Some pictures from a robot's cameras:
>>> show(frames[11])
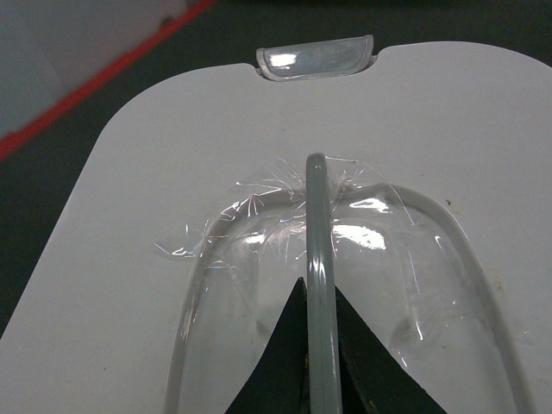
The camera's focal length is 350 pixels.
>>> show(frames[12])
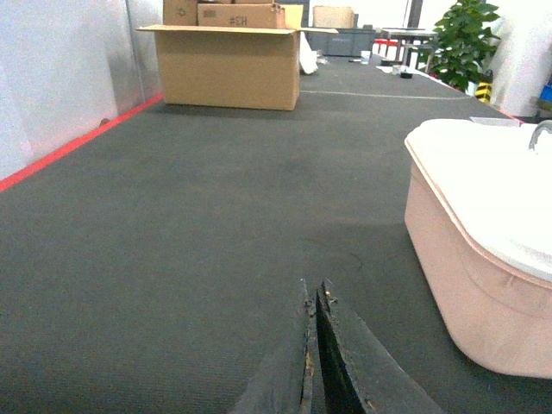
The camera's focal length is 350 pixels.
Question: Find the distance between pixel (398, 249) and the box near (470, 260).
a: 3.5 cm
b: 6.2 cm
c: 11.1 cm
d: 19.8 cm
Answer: d

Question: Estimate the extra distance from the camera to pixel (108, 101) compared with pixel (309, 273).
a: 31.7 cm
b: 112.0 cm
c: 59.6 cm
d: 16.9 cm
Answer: c

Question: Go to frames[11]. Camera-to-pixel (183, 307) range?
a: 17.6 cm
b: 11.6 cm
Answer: b

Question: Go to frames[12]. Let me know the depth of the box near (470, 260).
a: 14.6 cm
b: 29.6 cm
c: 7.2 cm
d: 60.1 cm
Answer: b

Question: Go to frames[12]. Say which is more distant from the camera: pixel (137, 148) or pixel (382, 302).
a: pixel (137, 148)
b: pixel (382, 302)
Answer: a

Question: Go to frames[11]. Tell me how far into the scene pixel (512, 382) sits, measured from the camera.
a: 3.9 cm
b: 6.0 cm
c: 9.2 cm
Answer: c

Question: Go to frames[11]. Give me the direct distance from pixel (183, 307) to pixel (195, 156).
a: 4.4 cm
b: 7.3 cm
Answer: b

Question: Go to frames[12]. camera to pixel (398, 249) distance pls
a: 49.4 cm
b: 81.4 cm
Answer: a

